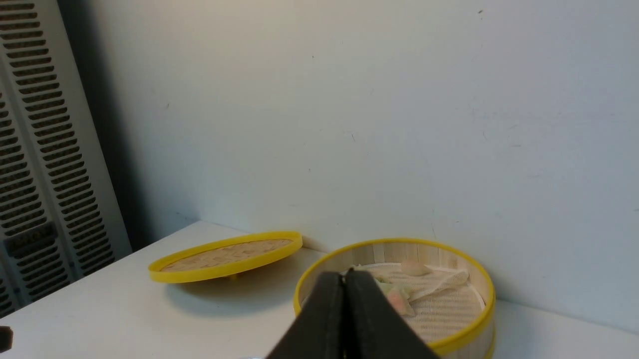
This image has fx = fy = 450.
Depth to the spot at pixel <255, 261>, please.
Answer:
Around 0.689 meters.
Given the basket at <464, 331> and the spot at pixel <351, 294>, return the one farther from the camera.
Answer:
The basket at <464, 331>.
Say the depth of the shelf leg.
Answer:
I don't see the shelf leg anywhere in the frame.
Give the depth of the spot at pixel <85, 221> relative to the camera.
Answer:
Around 1.038 meters.
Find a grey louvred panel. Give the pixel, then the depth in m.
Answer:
<40, 150>, 0.941 meters
